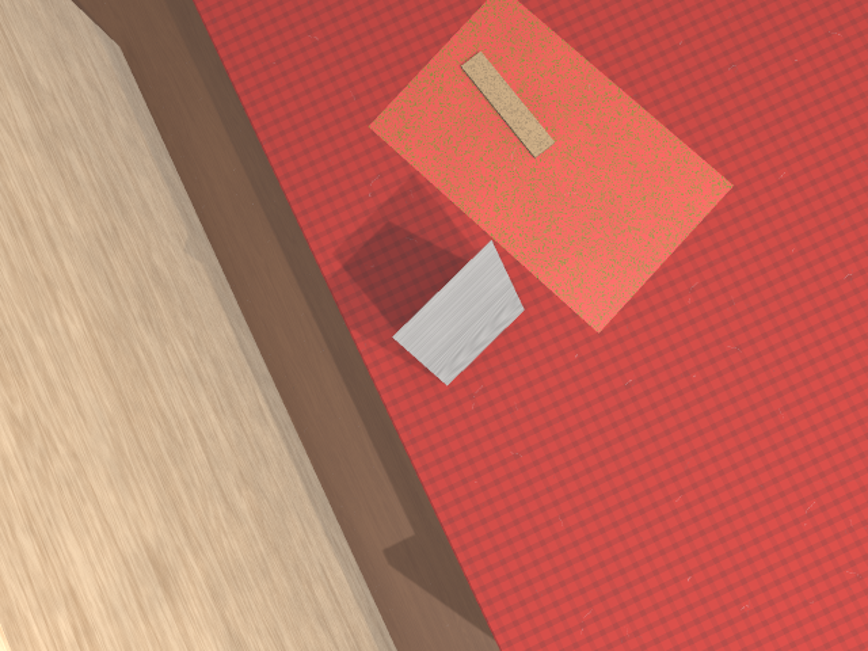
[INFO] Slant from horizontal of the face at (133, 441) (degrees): 90
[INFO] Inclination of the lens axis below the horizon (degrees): 85
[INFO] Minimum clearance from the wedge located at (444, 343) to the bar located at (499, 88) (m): 0.124
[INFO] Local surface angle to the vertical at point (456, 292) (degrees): 22
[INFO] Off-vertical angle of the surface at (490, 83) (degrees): 90
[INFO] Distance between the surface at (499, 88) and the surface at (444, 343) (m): 0.276
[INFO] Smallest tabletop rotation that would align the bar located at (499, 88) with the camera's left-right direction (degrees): 52
